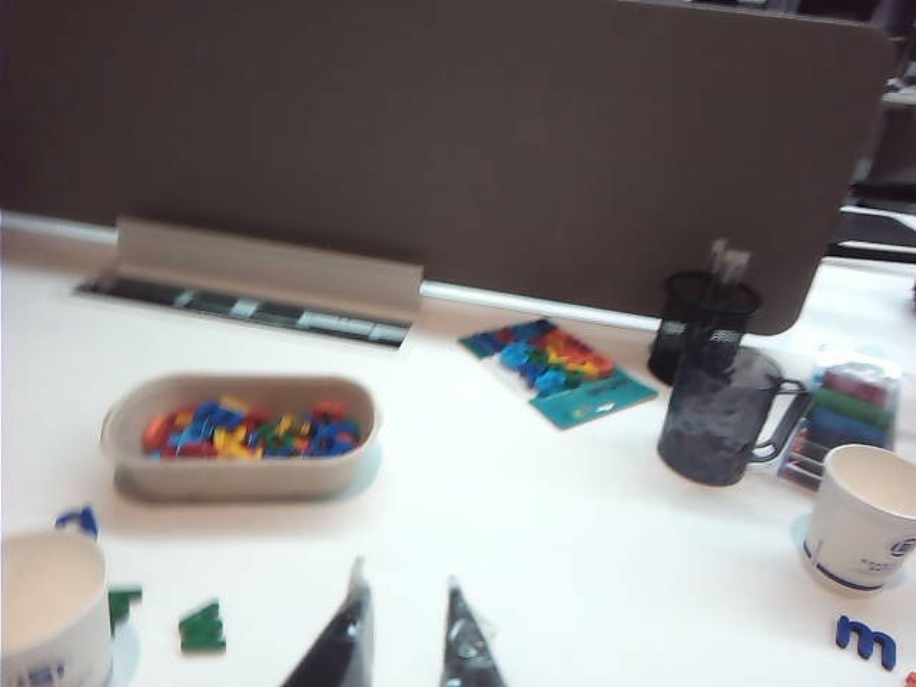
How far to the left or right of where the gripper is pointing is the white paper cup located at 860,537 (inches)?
10.1 to the right
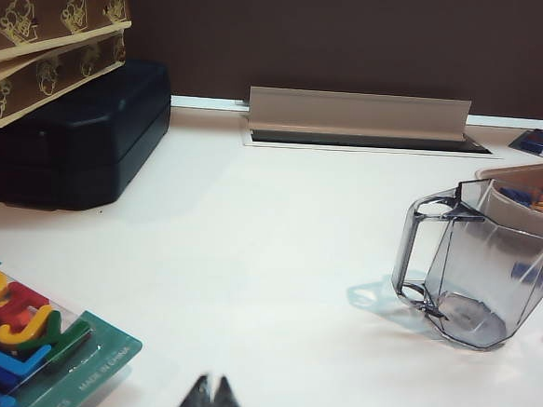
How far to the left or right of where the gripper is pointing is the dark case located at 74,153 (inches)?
6.0 to the left
